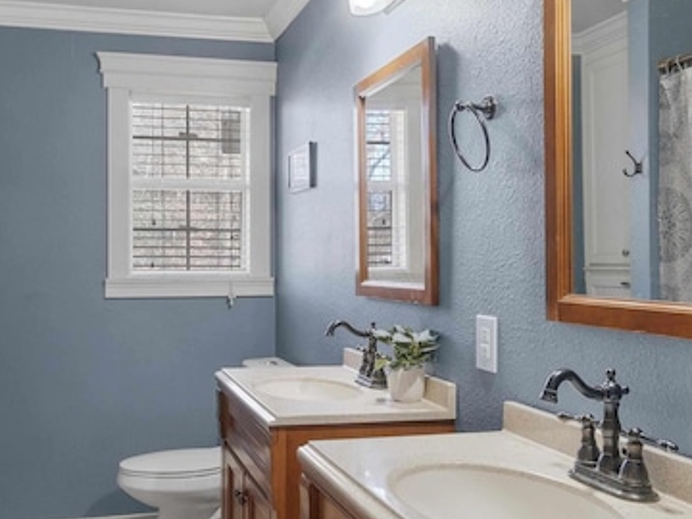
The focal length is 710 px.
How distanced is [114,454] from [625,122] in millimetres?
2720

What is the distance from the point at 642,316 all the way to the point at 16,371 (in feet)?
8.92

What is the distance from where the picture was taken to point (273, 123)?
352 cm

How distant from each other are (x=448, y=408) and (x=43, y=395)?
6.80 ft

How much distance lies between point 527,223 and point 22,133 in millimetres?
2435

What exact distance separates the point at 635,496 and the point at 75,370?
8.63ft

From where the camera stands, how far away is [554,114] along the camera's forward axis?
1.46m

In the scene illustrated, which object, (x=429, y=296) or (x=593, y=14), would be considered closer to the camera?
(x=593, y=14)

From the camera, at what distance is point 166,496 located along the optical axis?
2.68 metres

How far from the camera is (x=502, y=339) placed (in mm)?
1668

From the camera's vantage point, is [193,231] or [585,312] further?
[193,231]

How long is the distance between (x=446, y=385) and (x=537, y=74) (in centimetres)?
79

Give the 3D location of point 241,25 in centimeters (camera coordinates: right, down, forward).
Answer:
(-51, -113, 344)

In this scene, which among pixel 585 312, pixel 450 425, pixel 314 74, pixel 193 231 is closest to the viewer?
pixel 585 312

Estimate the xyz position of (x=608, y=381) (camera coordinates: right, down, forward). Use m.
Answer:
(0.42, 0.20, 1.23)

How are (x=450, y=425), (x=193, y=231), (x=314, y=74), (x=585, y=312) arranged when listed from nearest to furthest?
(x=585, y=312)
(x=450, y=425)
(x=314, y=74)
(x=193, y=231)

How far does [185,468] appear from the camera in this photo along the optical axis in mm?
2740

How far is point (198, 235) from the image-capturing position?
3.45 metres

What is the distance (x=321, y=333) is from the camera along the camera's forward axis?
2.83 meters

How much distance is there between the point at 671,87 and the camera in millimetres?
1216

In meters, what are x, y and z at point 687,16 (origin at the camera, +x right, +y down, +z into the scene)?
(0.52, -0.38, 1.19)

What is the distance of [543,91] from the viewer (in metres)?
1.51

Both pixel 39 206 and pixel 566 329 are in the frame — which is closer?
pixel 566 329
